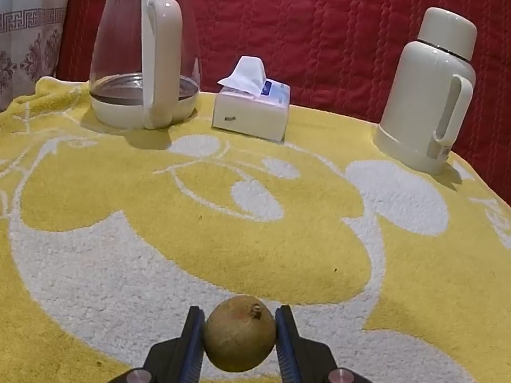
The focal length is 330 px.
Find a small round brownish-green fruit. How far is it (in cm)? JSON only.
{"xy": [241, 326], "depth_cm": 10.9}
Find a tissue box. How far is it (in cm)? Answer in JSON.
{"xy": [262, 115], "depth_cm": 39.0}
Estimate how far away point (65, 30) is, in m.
0.780
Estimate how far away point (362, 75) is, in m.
0.839
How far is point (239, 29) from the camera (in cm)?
79.3
